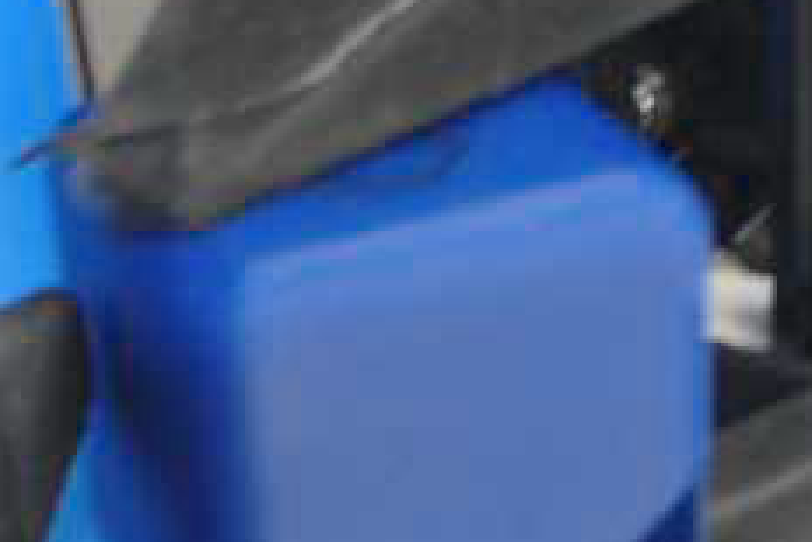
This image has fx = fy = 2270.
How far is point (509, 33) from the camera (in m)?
0.16
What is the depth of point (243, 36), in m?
0.16
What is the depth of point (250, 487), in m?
0.14
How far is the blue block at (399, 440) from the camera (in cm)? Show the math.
Real size ≈ 4.0 cm
Endpoints: (154, 520), (703, 343)
Size in the image = √((703 − 154)² + (520 − 343)²) = 577 px
Distance = focal length × real size ÷ size in the image = 2270 × 4.0 ÷ 577 = 15.7 cm
